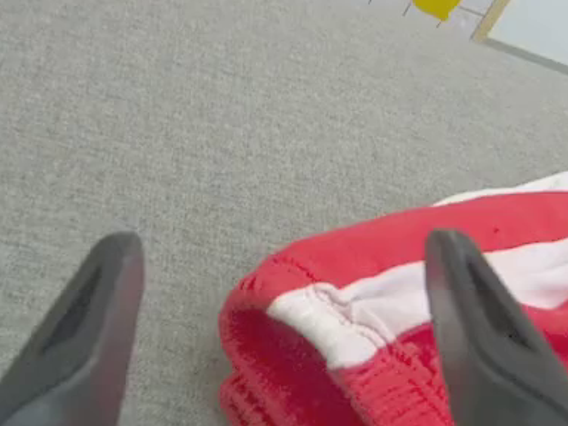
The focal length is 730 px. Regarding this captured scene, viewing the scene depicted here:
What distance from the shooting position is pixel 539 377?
0.258ft

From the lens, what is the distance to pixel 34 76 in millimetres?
227

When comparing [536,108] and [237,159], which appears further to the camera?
[536,108]

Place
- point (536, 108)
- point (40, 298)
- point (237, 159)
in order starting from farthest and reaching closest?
point (536, 108) > point (237, 159) > point (40, 298)

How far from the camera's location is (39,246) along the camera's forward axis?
0.18m

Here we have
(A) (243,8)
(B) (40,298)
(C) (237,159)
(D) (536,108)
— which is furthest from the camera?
(D) (536,108)

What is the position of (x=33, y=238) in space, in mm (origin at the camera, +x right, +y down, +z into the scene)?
(-65, 6, 184)

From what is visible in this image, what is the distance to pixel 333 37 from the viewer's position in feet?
1.09

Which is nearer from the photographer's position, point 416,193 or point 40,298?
point 40,298

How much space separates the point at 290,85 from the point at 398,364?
0.531ft

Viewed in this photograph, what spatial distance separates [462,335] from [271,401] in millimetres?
75

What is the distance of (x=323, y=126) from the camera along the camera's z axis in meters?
0.27

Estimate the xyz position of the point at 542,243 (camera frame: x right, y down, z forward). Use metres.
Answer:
(0.081, 0.009, 0.229)

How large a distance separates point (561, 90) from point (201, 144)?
24.3cm

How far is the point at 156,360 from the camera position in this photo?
175 millimetres

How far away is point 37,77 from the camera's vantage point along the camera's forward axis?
22.7 centimetres

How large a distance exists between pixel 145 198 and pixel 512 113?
205mm

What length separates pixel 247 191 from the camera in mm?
227

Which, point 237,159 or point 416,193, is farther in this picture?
point 416,193

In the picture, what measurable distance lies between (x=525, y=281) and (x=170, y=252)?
101 mm

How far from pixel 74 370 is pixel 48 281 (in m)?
0.10

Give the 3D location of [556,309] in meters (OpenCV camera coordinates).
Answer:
(0.077, 0.027, 0.206)

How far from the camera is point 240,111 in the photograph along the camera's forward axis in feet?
0.84
